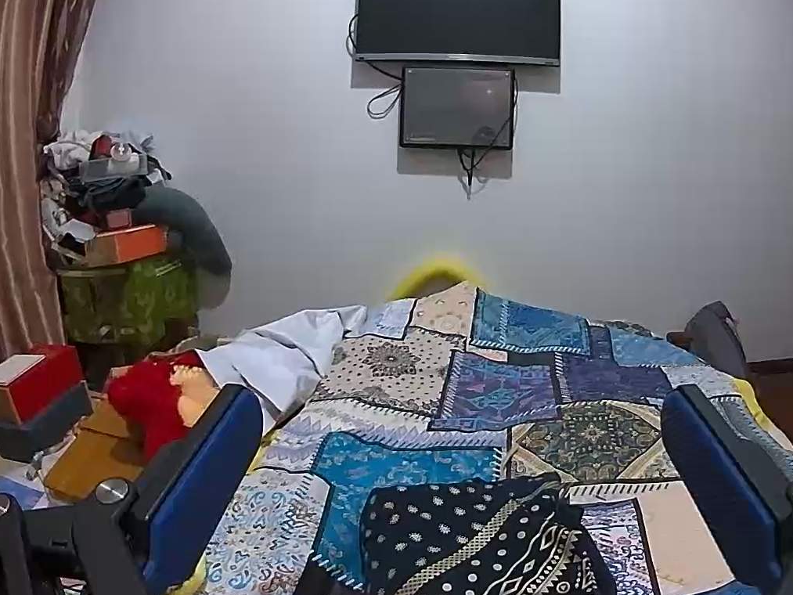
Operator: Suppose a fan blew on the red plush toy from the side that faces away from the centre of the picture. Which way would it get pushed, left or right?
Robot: Right
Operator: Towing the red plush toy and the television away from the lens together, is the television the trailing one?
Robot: No
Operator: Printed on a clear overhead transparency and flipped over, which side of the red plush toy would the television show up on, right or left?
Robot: Left
